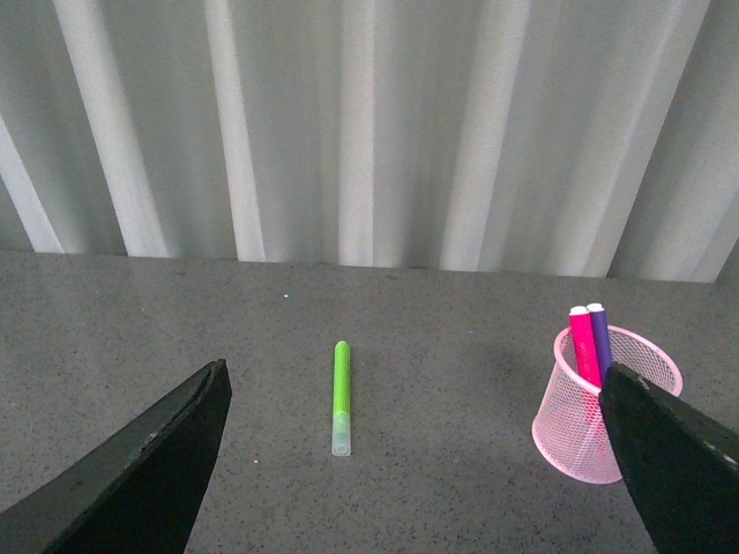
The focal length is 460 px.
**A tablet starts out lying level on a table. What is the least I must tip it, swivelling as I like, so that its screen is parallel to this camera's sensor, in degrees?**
About 59 deg

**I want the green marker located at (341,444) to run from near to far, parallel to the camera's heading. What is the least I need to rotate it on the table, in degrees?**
About 4 deg

